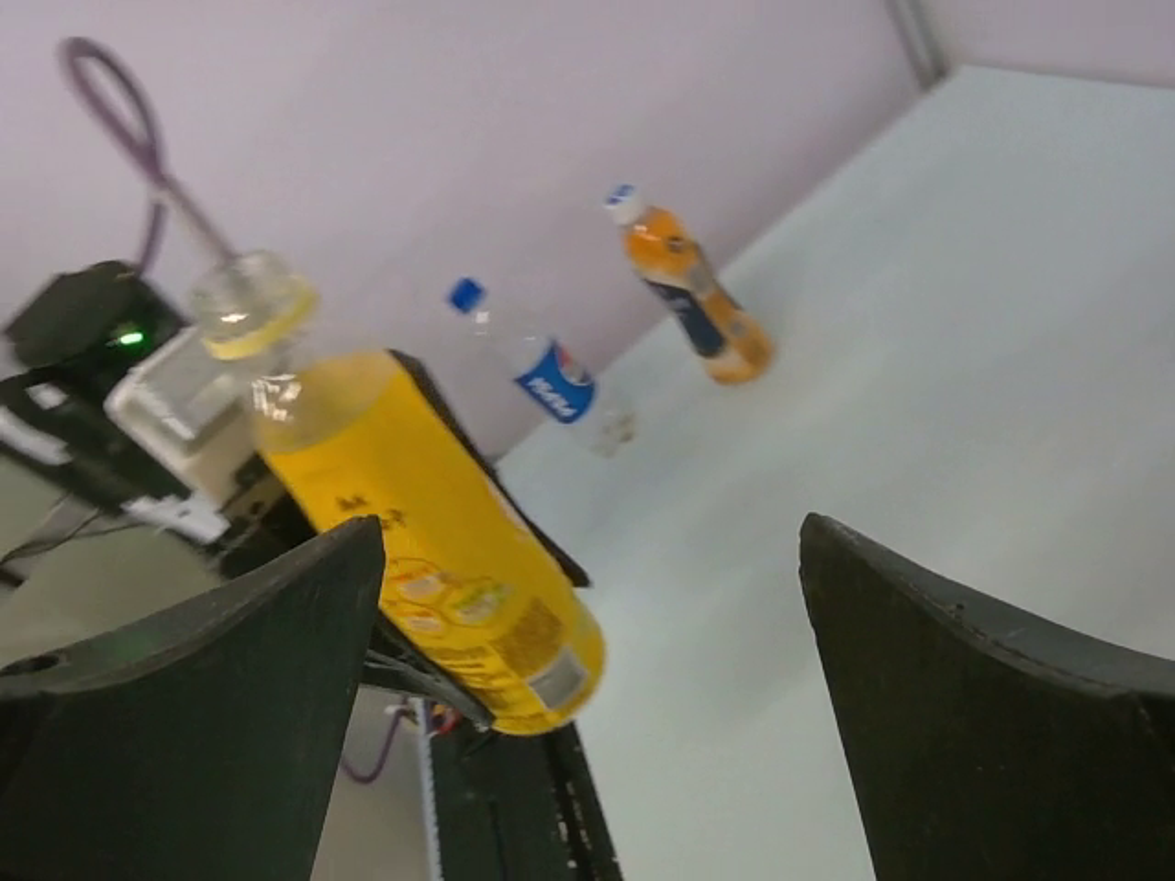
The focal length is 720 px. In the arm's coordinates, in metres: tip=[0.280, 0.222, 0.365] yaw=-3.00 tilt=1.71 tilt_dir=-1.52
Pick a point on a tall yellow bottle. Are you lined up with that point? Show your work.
Tall yellow bottle: pixel (349, 432)
Spot straight below the gripper: below the image
Gap right in the image ~ -0.068 m
Gap up in the image ~ 0.054 m
Image right, in the arm's axes = (cos(yaw), sin(yaw)) = (cos(-3.00), sin(-3.00)) = (-0.990, -0.141)
Image up, in the arm's axes = (-sin(yaw), cos(yaw)) = (0.141, -0.990)
Move = gap right * image right + gap up * image up = -0.068 * (-0.990, -0.141) + 0.054 * (0.141, -0.990) = (0.075, -0.044) m
New position = tip + move = (0.280, 0.222) + (0.075, -0.044) = (0.355, 0.178) m
Length of the move = sqrt(0.075**2 + (-0.044)**2) = 0.087 m
Lined up (within 0.02 m)? 0.087 >= 0.02, so no
